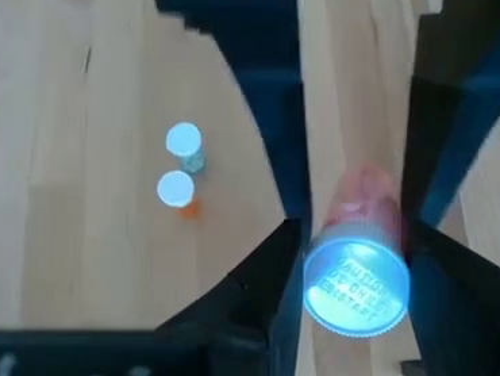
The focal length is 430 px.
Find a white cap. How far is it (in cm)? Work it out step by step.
Pixel: (175, 188)
Edge pixels: (157, 189), (193, 189)
Size in pixels = 193 - 157 = 36 px
Actual size ≈ 2.7 cm
Depth = focal length · actual size / size in pixels = 430 · 2.7 / 36 = 32.2 cm
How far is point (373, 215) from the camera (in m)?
0.10
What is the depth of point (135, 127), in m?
0.40
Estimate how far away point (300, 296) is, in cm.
9.2
